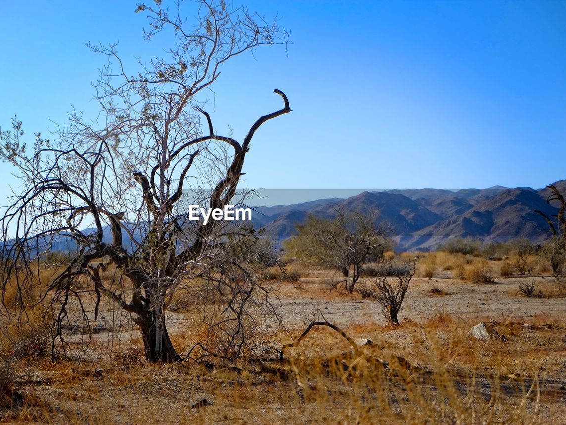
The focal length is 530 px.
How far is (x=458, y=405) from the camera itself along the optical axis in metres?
3.70

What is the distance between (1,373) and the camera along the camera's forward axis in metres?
6.68

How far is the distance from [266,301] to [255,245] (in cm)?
88

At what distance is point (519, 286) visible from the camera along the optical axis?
68.4ft

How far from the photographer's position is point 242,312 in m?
7.92

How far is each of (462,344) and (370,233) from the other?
681 inches

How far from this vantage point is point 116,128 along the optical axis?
8.25 metres

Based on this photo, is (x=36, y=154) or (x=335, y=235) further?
(x=335, y=235)

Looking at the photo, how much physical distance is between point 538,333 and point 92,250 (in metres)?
9.19

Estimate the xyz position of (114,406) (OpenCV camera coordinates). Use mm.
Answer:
(-1977, 2281, 6161)

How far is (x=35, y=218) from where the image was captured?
7.36m

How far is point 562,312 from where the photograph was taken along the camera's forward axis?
14617mm

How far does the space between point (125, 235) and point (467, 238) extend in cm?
4694

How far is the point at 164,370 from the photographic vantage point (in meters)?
7.83

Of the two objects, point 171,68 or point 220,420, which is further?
point 171,68

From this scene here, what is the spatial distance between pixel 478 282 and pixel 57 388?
20731mm

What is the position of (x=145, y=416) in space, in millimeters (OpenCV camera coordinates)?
(-1496, 2222, 5717)

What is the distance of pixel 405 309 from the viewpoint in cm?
1608

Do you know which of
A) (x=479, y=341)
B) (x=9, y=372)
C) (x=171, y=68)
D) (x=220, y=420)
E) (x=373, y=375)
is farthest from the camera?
(x=479, y=341)

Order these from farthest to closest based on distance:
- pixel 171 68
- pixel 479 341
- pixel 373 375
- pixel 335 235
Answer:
pixel 335 235
pixel 479 341
pixel 171 68
pixel 373 375

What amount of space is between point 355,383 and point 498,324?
8.75 meters

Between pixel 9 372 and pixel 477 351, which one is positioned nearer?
pixel 9 372

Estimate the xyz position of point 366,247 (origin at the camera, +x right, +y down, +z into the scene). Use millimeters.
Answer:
(3651, 1534, 23353)
